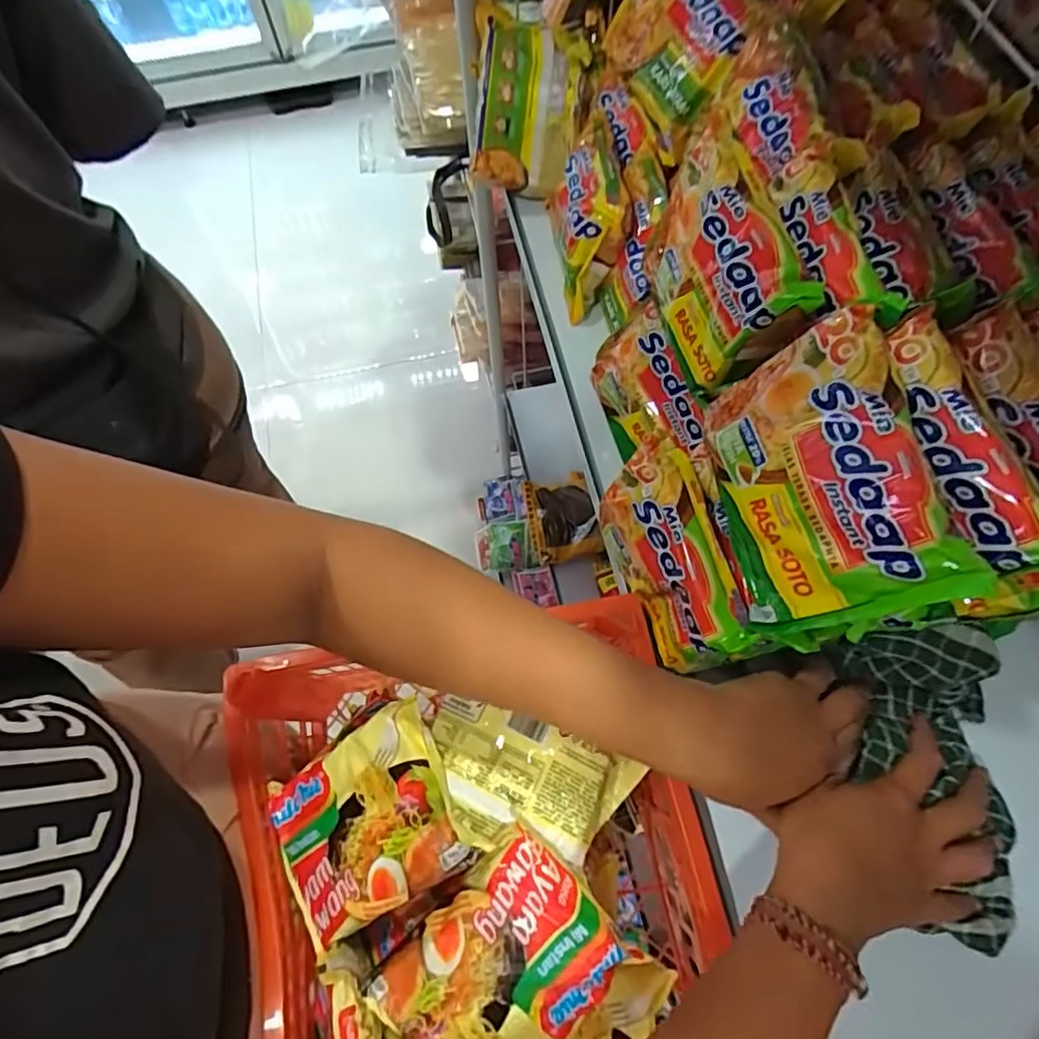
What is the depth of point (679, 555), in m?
0.35
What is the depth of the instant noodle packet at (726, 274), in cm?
36.6
